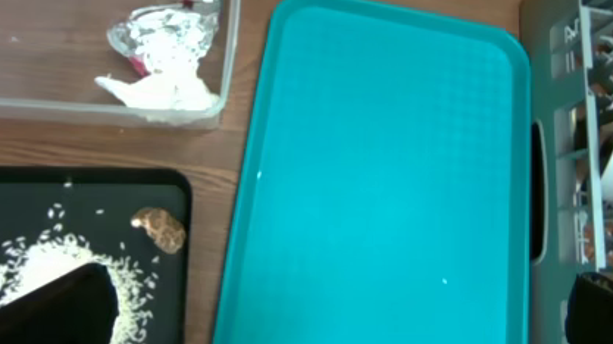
The hand-frame displacement from the fingertips to the teal tray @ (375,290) is 32 millimeters right, 284 millimeters down and 276 millimeters forward.
